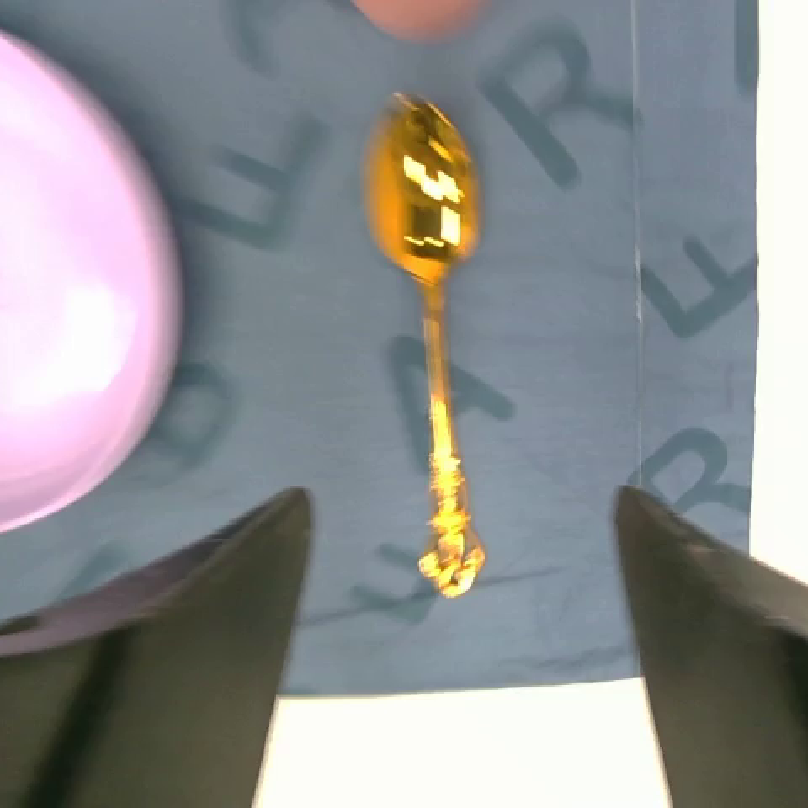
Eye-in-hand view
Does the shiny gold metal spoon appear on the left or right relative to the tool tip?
Left.
